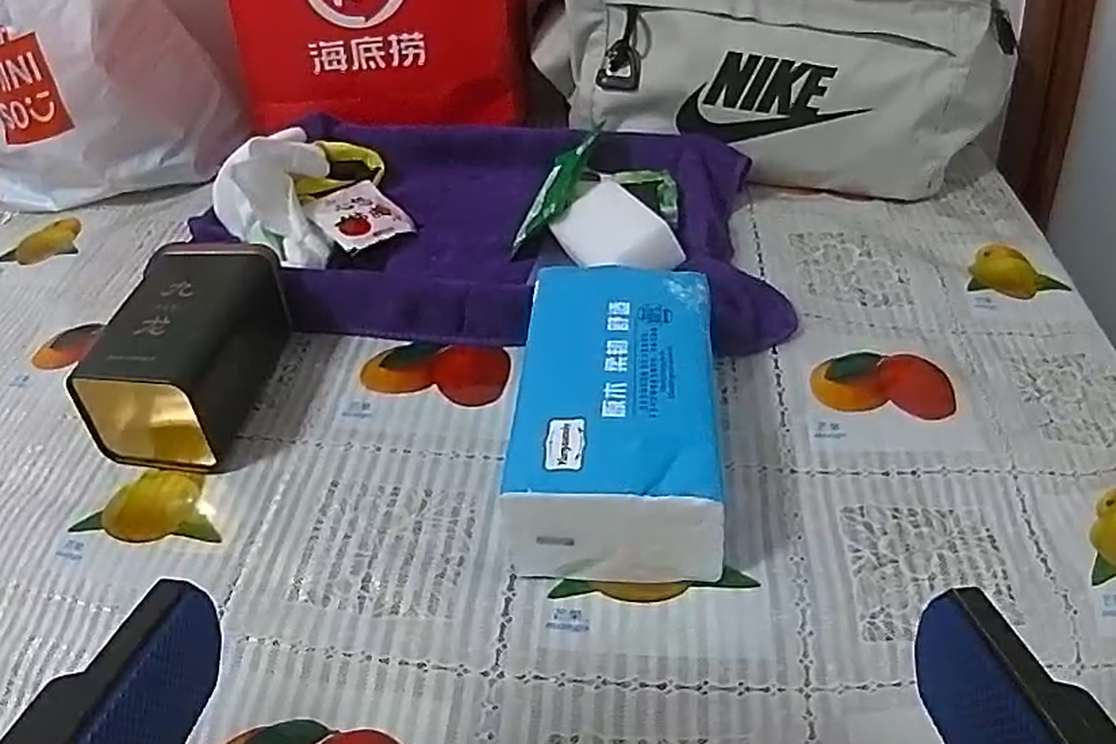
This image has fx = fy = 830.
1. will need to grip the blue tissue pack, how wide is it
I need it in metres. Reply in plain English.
Approximately 0.084 metres.
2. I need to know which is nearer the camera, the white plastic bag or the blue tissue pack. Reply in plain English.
The nearer one is the blue tissue pack.
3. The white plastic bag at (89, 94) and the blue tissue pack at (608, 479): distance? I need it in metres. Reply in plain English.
Roughly 0.513 metres in a straight line.
